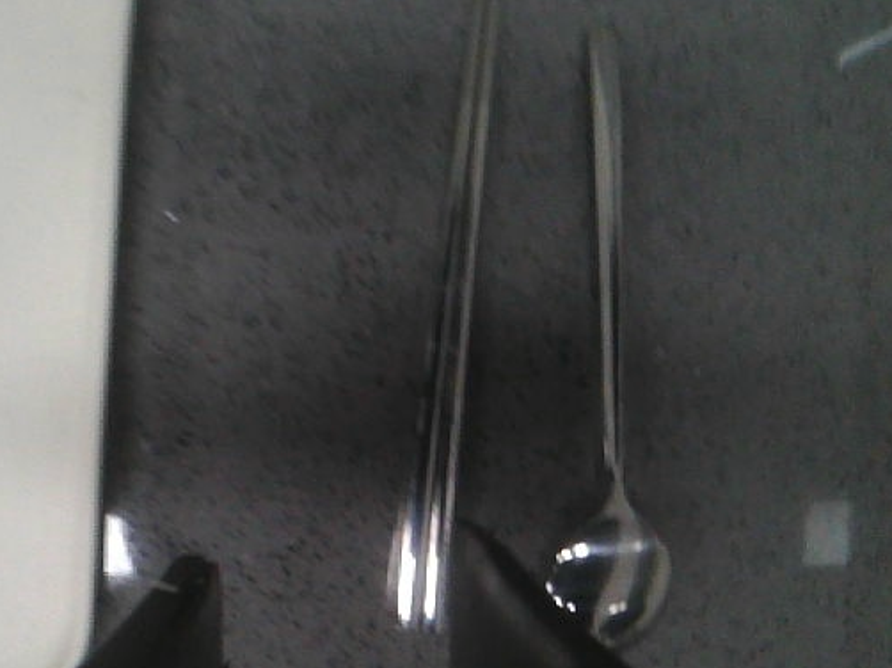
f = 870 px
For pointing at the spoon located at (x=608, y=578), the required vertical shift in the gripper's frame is down.
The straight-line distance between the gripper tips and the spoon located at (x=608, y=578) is 15.6 cm.
